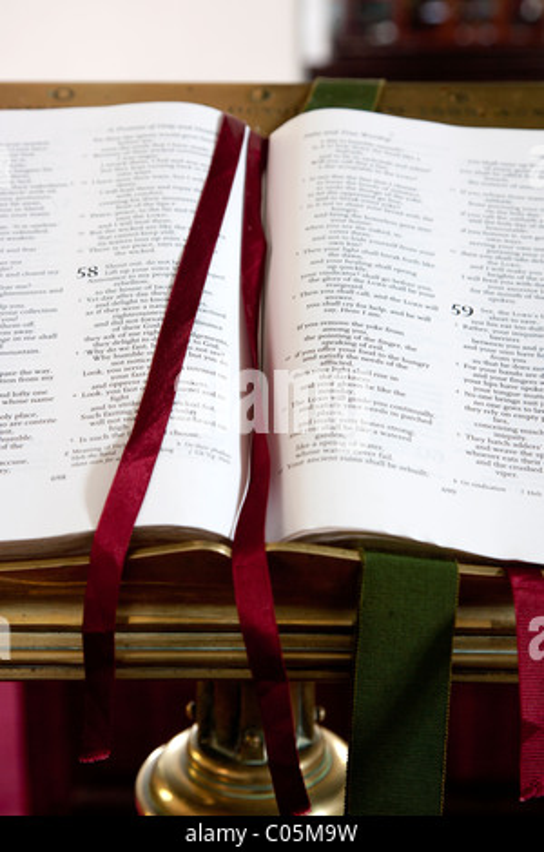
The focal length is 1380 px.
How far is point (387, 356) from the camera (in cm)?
84.0
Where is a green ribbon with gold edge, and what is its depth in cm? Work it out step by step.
Pixel: (398, 639)
Edges: (354, 84), (408, 813)
Size in pixels = sqrt((408 - 354)^2 + (813 - 84)^2) = 731 px
True size ≈ 41.6 cm
Depth = focal length * true size / size in pixels = 1380 * 41.6 / 731 = 78.5 cm
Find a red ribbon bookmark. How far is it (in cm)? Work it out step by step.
Pixel: (140, 475)
Edges: (227, 116), (281, 813)
Size in pixels = sqrt((281 - 227)^2 + (813 - 116)^2) = 699 px
True size ≈ 39.4 cm
Depth = focal length * true size / size in pixels = 1380 * 39.4 / 699 = 77.8 cm
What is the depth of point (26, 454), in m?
0.809
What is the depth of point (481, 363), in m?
0.854
